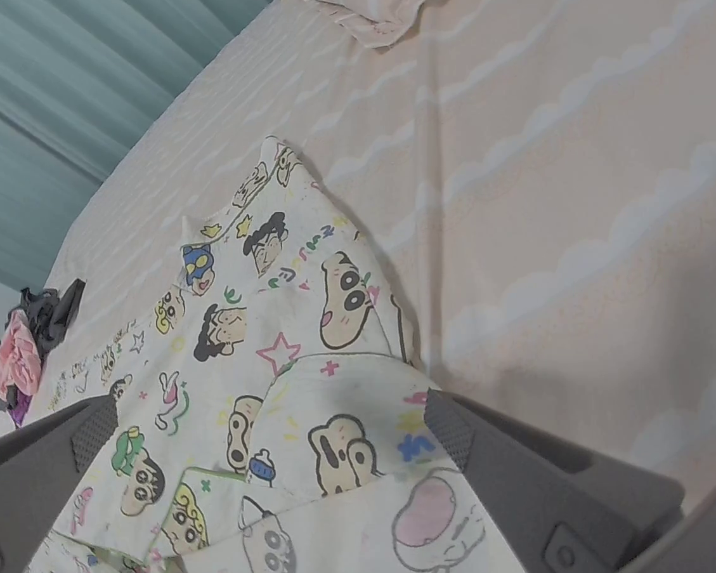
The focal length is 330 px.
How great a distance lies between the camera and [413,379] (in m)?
0.13

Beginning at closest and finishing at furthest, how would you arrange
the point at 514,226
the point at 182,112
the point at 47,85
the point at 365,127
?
1. the point at 514,226
2. the point at 365,127
3. the point at 182,112
4. the point at 47,85

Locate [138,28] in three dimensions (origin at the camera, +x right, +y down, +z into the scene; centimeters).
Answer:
(-83.6, -105.1, 86.8)

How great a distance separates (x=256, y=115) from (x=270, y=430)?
14.82 inches

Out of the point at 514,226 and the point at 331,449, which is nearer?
the point at 331,449

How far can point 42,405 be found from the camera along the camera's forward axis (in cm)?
41.3

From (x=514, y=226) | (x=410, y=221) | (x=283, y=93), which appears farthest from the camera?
(x=283, y=93)

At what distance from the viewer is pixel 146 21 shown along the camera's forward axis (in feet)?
2.83

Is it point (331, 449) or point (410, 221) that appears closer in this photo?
point (331, 449)

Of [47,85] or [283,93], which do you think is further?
[47,85]

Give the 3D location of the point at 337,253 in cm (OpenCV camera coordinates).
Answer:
(-1.1, -1.8, 18.1)

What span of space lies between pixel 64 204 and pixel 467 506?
2122 mm

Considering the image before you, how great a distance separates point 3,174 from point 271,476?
7.033ft

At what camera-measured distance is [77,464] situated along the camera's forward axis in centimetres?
5.9

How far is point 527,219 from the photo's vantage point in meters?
0.16

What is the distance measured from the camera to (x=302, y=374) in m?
0.16

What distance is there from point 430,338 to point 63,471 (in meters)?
0.14

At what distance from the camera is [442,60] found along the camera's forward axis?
23.0cm

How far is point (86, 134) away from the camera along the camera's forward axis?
1.10 meters

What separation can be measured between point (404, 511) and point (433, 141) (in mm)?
198

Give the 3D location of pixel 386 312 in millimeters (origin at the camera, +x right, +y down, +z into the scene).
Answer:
(13, 12, 157)

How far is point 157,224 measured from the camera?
42.1cm

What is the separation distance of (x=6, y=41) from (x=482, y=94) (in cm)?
183.8
